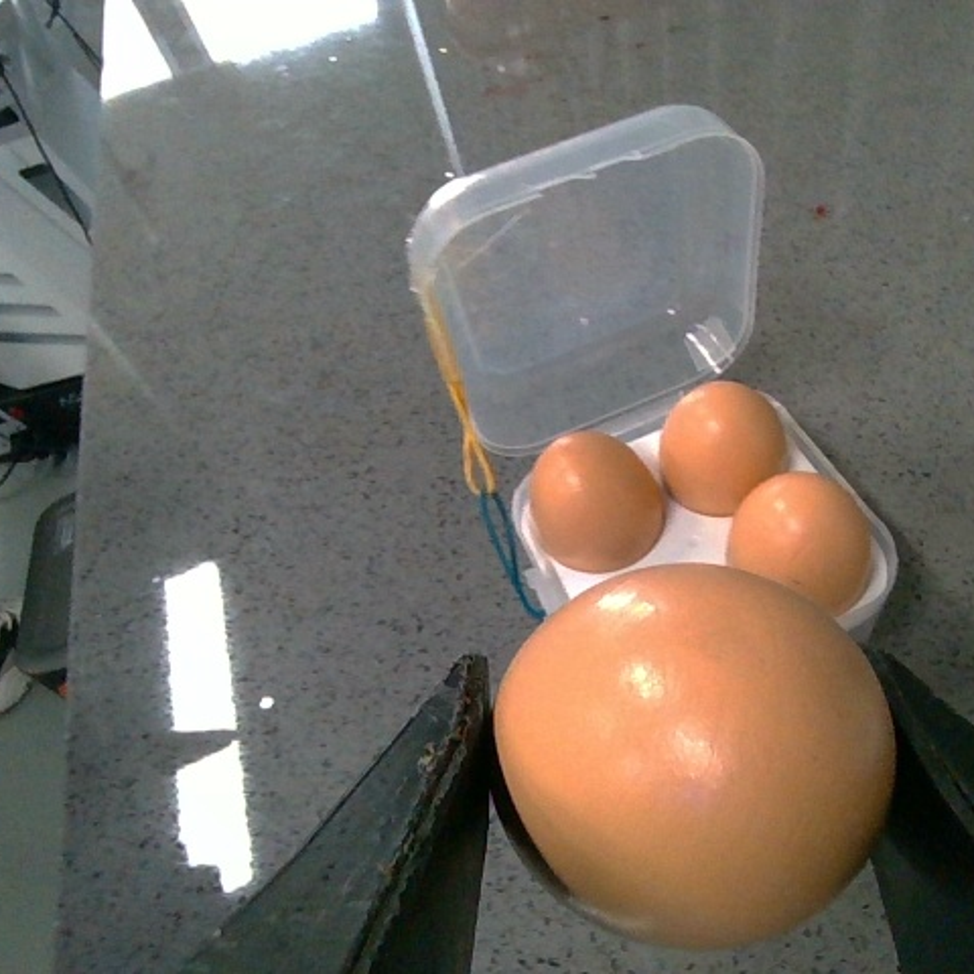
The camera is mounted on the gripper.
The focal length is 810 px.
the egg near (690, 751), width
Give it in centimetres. Approx. 3.8 centimetres.
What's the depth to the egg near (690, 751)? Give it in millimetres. Approx. 74 millimetres.
